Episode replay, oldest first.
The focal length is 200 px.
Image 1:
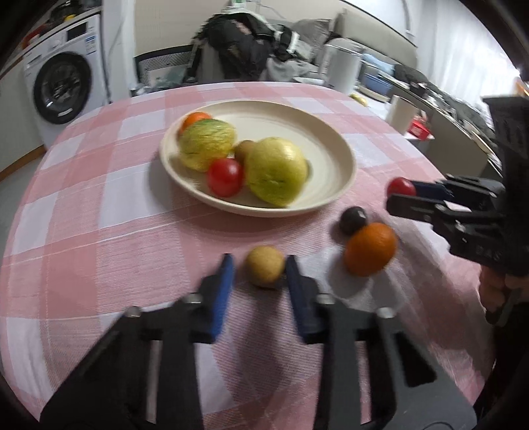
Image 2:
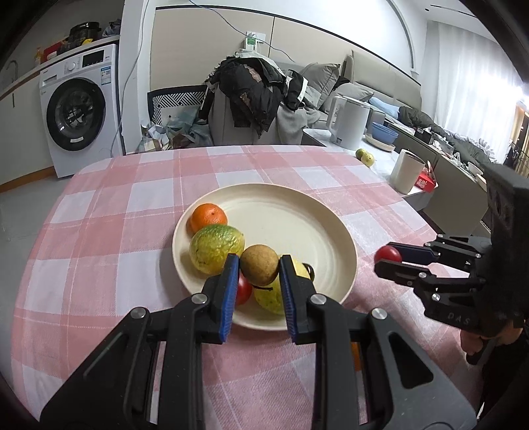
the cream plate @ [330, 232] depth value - 293 mm
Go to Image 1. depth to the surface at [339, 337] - 54 mm
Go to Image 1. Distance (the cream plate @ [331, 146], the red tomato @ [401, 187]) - 137 mm
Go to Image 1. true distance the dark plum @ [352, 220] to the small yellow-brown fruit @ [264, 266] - 103 mm
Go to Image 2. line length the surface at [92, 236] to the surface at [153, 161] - 246 mm
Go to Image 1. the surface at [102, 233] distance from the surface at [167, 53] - 2415 mm
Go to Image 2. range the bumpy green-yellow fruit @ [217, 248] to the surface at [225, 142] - 1274 mm
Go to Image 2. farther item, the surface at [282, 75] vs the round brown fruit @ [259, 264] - the surface at [282, 75]
